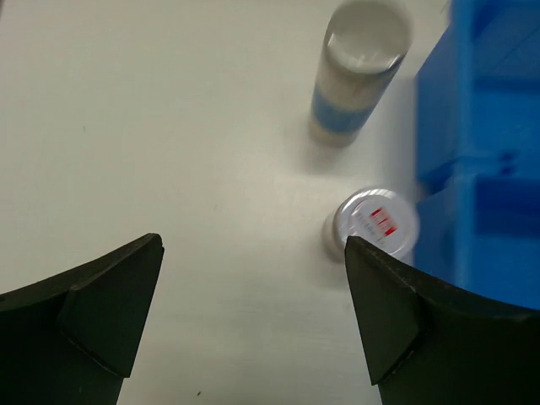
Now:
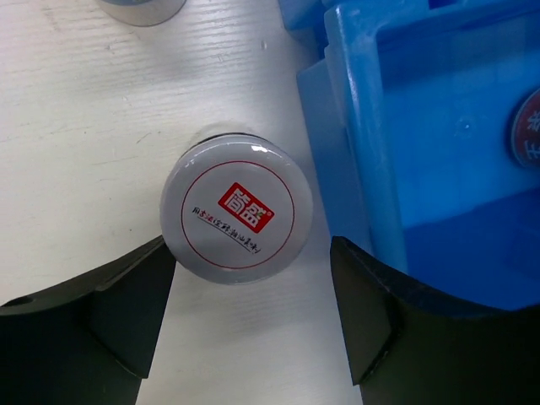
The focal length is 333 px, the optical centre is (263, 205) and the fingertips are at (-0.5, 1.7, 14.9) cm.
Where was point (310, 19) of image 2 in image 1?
[435, 174]
